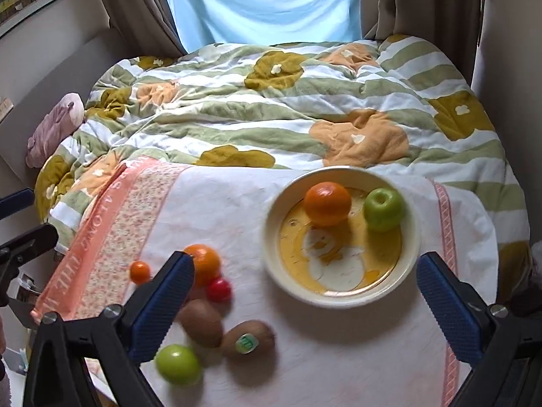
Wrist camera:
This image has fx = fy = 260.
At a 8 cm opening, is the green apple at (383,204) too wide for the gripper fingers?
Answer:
no
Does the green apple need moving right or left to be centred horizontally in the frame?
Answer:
left
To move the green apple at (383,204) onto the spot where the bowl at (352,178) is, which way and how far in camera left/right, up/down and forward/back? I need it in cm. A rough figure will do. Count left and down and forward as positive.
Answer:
+3, -3, +7
